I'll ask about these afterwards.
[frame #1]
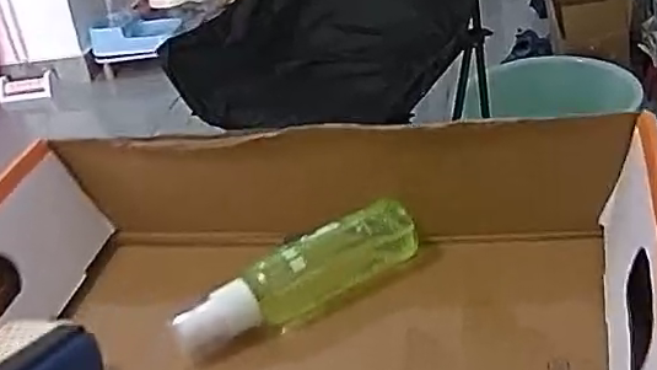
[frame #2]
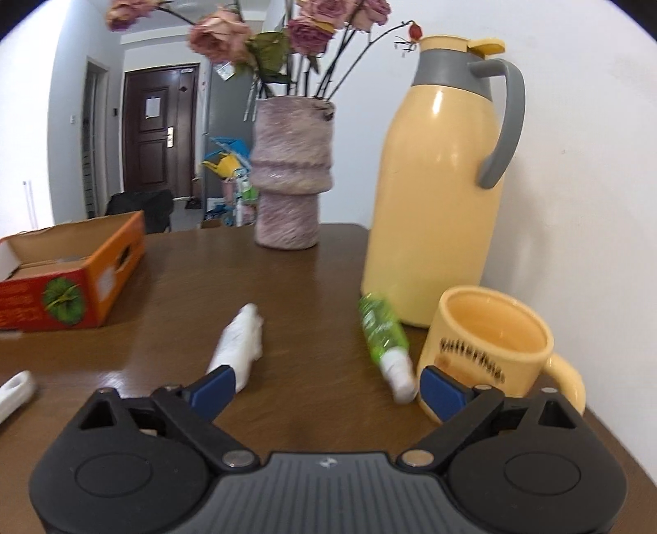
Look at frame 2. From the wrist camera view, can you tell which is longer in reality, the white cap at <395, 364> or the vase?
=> The vase.
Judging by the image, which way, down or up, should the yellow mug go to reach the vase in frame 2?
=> Up.
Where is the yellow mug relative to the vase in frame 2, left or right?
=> Right.
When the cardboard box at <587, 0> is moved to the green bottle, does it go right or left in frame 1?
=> Left.
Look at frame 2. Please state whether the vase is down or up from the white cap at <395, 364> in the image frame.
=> Up.
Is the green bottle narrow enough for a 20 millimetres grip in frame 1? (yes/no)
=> No.
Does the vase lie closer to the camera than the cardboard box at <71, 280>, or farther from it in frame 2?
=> Farther.
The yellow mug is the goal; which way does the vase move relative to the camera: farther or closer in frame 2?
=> Closer.
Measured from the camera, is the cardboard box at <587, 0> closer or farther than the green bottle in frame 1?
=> Farther.
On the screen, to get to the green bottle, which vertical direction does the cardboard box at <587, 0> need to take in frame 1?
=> Down.
